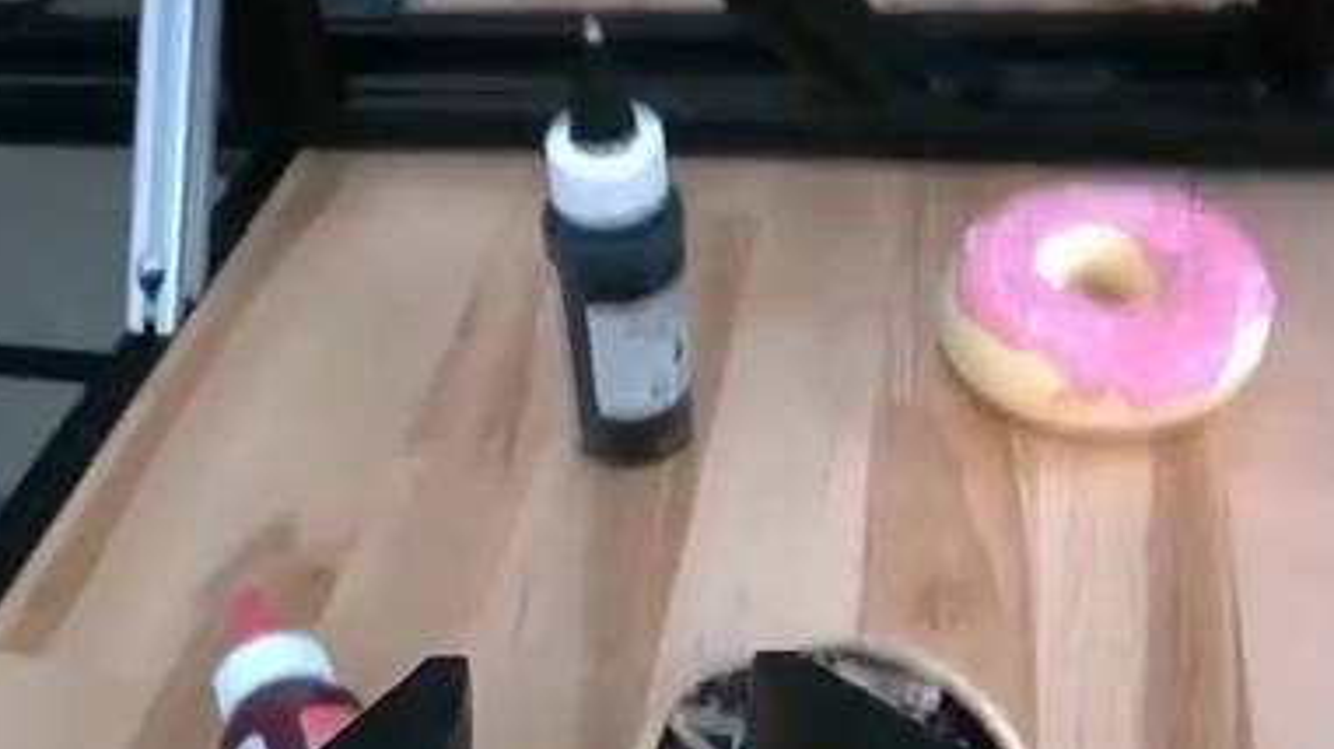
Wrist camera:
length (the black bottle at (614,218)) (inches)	4
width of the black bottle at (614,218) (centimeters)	3
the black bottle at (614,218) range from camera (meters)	0.26
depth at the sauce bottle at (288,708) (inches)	10
